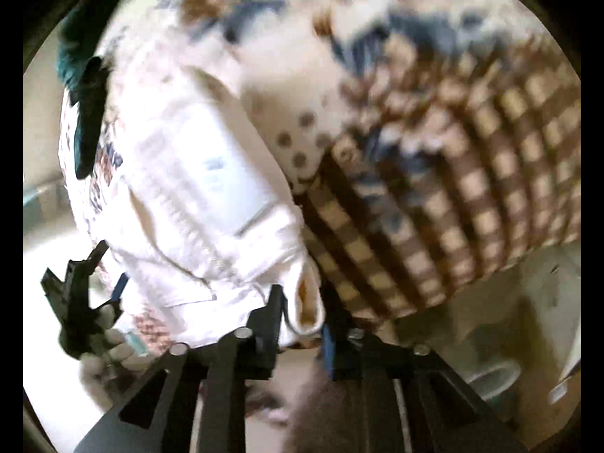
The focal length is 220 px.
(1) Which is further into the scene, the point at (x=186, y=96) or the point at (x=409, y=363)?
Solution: point at (x=186, y=96)
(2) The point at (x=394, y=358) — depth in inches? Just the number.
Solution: 2.5
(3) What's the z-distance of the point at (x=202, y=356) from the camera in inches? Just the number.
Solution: 2.7
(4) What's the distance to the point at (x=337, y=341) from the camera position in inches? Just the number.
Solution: 3.1
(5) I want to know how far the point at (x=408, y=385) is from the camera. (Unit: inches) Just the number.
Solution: 2.2
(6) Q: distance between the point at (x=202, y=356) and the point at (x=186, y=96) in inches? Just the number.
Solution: 5.7
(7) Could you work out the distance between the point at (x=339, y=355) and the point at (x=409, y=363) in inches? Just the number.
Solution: 1.1
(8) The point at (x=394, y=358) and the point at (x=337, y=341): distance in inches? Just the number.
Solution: 1.0
